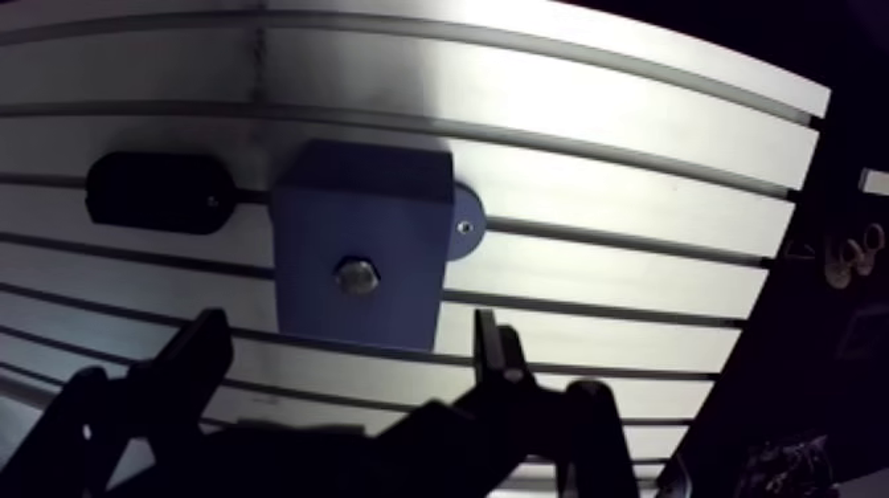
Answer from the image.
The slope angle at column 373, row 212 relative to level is 4°.
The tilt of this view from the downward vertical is 28°.
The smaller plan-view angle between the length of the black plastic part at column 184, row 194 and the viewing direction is 83°.
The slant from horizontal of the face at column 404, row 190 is 89°.
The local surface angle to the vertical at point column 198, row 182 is 74°.
